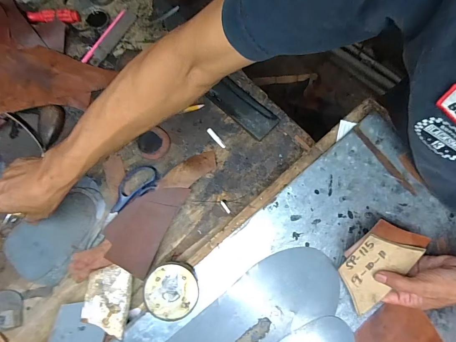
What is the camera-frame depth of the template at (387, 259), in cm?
39.8
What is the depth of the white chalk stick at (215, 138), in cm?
48.0
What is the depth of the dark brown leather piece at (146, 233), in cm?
44.2
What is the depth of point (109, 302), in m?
0.408
